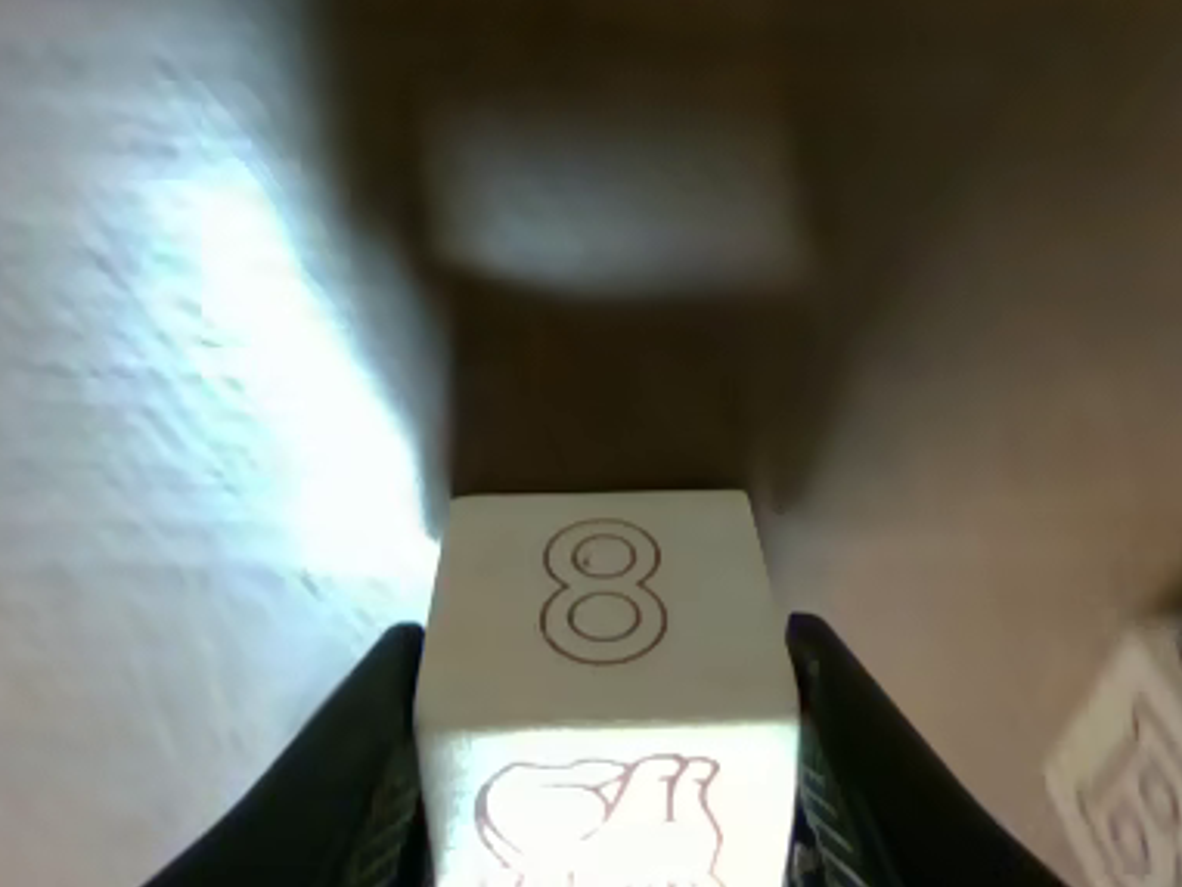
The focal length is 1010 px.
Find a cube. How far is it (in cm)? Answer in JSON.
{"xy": [609, 693], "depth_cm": 7.7}
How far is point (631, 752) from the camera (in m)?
0.076
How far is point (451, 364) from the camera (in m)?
0.095
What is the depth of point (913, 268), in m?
0.092
